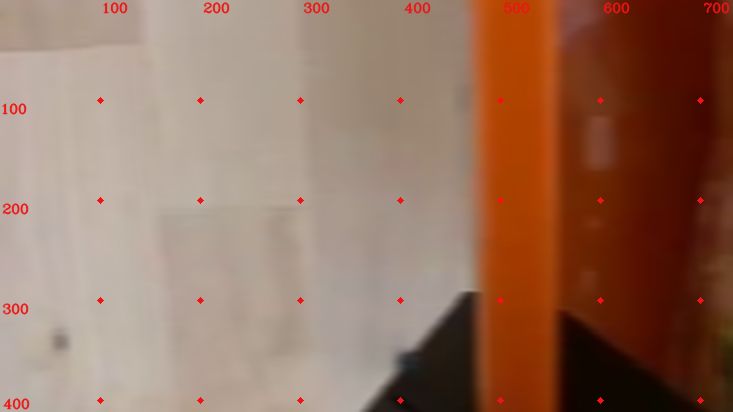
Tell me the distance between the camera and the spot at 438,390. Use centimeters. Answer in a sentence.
It's roughly 7.5 cm from the lens.
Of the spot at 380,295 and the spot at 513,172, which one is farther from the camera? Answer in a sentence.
The spot at 380,295 is deeper.
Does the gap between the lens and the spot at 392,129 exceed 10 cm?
yes
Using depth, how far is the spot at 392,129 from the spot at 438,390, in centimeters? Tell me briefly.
Roughly 17.9 cm.
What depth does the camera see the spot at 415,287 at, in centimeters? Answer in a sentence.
It's roughly 26.4 cm from the lens.
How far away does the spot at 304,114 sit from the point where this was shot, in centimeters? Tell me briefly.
Approximately 24.7 cm.
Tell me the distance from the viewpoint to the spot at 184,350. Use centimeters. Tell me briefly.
Around 26.7 cm.
